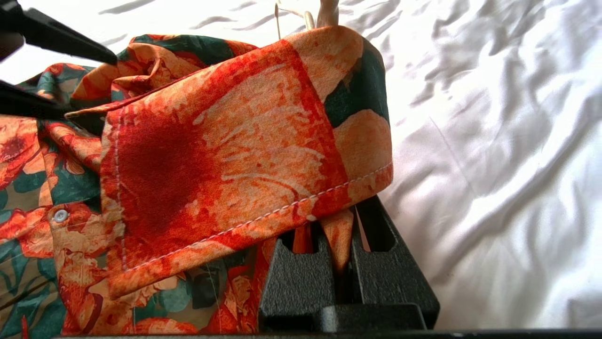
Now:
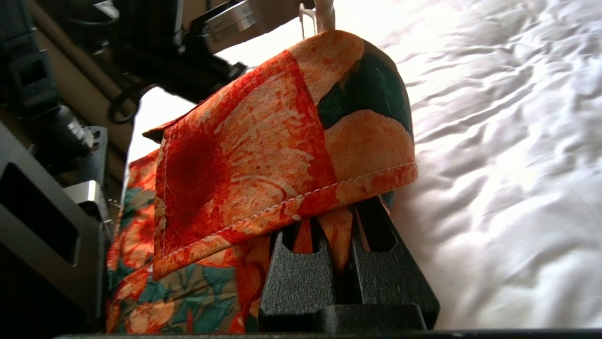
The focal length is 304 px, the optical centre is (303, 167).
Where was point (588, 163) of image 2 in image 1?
[444, 89]
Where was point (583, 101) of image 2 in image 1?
[442, 27]
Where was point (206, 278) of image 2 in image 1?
[45, 272]
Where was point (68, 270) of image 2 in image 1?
out of view
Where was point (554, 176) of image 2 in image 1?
[416, 105]
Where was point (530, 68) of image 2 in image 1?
out of view
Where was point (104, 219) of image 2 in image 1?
out of view
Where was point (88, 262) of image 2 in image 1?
out of view
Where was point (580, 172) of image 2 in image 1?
[437, 99]
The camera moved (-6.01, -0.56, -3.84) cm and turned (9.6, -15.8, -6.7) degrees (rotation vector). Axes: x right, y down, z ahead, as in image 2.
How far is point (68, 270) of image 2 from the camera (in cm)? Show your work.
Same point in image 1: out of view, so can't triangulate
Depth by eye ≈ 38.1 cm
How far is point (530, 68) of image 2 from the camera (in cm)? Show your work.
Same point in image 1: out of view, so can't triangulate
Depth by eye ≈ 43.1 cm
